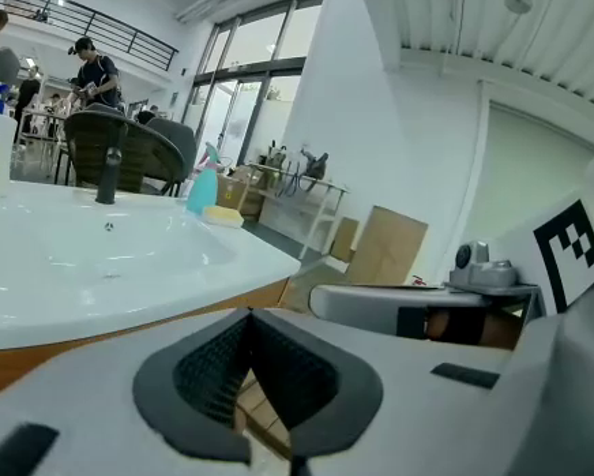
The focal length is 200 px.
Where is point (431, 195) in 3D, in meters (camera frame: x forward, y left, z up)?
(2.059, -1.431, 0.398)

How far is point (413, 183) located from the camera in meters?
2.121

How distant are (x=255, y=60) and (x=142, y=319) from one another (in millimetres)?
4664

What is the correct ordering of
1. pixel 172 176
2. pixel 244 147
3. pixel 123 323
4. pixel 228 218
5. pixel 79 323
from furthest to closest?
pixel 244 147
pixel 172 176
pixel 228 218
pixel 123 323
pixel 79 323

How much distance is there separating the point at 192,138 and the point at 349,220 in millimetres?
1879

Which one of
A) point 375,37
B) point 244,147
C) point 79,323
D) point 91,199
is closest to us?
point 79,323

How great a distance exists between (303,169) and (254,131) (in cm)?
199.0

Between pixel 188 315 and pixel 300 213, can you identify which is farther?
pixel 300 213

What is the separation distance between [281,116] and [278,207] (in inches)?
64.81

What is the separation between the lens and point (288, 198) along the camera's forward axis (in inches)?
93.14

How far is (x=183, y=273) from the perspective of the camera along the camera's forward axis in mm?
246

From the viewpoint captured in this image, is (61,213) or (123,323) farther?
(61,213)

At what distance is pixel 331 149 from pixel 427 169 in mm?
1122

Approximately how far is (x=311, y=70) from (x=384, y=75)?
41.21 inches

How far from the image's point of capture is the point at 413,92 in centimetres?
195.3

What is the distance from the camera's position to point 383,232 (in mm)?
2284

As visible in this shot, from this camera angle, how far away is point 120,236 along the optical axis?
31.8cm

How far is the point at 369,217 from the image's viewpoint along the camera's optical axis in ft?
7.670

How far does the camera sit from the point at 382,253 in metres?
2.299

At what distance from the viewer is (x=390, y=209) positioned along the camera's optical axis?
2.256 metres

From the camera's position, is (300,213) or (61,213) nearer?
(61,213)

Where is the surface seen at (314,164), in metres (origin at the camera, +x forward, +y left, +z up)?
(1.846, -0.173, 0.671)

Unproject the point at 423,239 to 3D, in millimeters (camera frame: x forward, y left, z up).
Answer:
(2114, -1326, -43)
